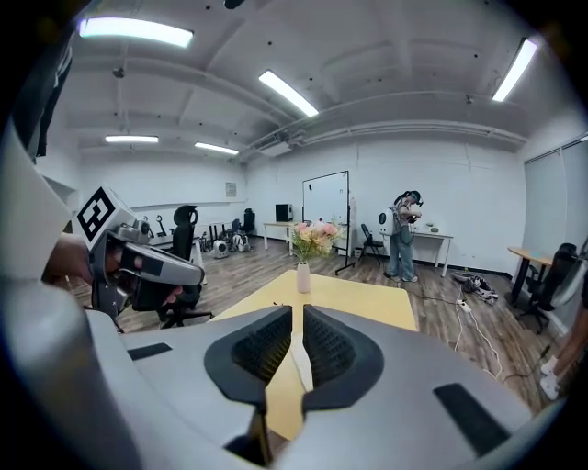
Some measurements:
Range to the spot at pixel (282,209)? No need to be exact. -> Approx. 3.9 m
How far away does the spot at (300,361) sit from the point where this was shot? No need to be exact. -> Approx. 0.3 m
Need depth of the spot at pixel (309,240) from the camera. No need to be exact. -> Approx. 0.5 m
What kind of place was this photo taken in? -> It was taken in a large indoor room with white walls, a wood-look floor and bright ceiling lights.
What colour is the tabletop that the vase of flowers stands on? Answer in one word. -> Yellow
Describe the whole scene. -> A gripper with dark jaws points towards a table holding a vase of pink and pale flowers. Behind it is a spacious room with desks, office chairs and a whiteboard on a stand, and someone is standing near the far wall. A hand holding a device with a black-and-white marker cube is visible on the left, and cables lie on the floor on the right.
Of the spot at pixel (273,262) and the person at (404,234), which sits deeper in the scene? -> The spot at pixel (273,262)
